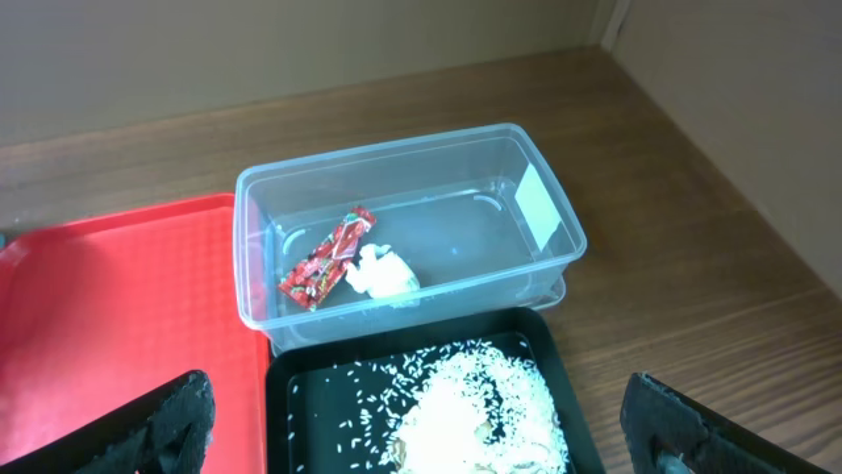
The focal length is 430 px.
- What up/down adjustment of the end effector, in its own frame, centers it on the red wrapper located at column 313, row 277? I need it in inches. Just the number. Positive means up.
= -6.3
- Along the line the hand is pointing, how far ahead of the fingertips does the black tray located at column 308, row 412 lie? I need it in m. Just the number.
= 0.222
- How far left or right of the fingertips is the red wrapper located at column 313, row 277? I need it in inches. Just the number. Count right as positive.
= -4.5
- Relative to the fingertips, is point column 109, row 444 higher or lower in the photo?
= lower
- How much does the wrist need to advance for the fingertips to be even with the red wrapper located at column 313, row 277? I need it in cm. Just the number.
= 32.8
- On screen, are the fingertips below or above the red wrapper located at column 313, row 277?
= below
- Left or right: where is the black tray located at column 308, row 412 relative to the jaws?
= left
